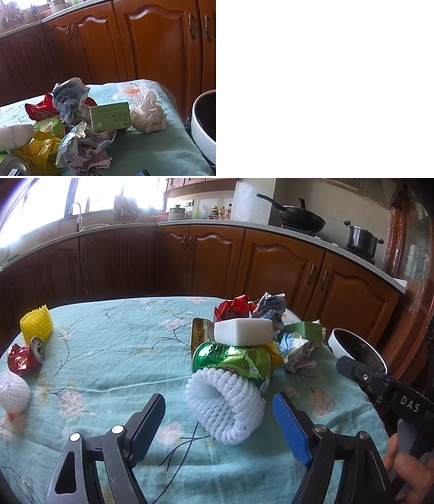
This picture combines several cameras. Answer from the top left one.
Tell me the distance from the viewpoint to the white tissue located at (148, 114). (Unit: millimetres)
Approximately 235 mm.

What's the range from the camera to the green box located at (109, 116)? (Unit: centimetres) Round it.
Maybe 18 cm.

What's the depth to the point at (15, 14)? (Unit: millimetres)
Depth: 1540 mm.

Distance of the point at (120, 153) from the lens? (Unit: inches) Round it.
9 in, roughly.

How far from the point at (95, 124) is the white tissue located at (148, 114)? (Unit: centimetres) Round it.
I get 9 cm.

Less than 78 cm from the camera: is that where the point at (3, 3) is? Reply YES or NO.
NO

